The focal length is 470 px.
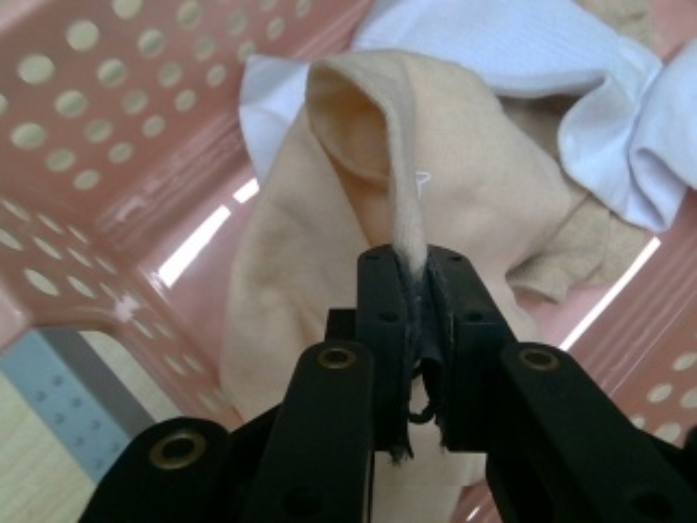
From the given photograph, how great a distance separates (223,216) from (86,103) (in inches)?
2.41

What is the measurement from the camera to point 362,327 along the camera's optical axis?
80 mm

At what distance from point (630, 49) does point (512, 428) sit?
194mm

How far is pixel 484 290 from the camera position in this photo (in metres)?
0.089

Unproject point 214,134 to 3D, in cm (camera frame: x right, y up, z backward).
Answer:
(-5.4, 5.2, -19.5)

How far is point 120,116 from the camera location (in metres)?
0.161

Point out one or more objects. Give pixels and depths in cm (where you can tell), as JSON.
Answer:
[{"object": "peach cloth", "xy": [386, 184]}, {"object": "basket wall", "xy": [49, 164], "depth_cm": 15.3}]

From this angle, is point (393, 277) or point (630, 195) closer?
point (393, 277)

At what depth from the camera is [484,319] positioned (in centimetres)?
7.9

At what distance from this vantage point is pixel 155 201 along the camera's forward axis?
0.191 metres

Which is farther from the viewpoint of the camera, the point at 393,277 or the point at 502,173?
the point at 502,173

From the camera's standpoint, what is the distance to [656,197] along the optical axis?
7.04 inches

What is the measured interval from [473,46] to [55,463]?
222 millimetres

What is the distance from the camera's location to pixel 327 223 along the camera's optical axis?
0.139 m

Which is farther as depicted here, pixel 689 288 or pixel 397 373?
pixel 689 288

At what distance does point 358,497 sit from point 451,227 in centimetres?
10.1

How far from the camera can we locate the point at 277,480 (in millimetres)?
51

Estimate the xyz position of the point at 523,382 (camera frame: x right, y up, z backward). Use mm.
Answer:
(25, -17, -66)
